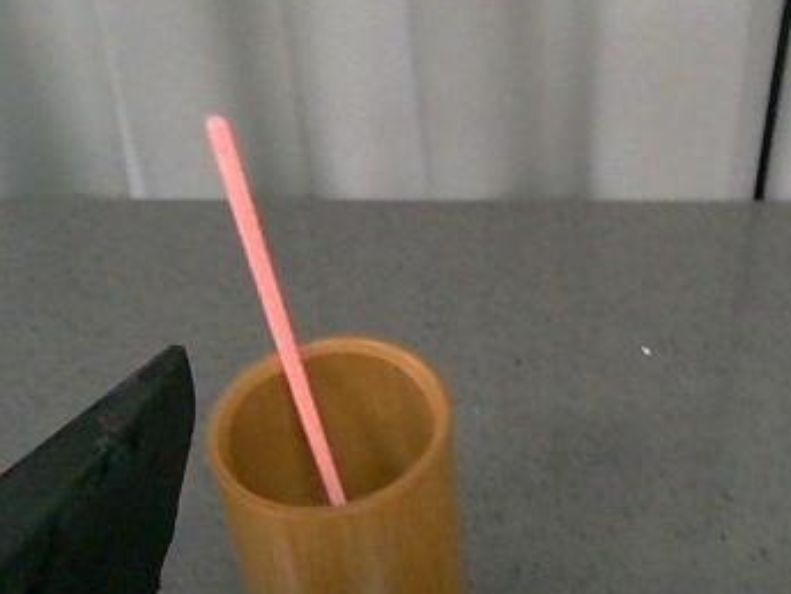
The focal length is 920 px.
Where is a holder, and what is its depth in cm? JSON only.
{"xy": [343, 549], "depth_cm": 26.1}
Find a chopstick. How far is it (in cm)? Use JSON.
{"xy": [272, 307], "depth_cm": 30.8}
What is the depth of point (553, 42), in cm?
62.6
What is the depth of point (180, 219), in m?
0.627
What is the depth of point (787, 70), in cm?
59.6
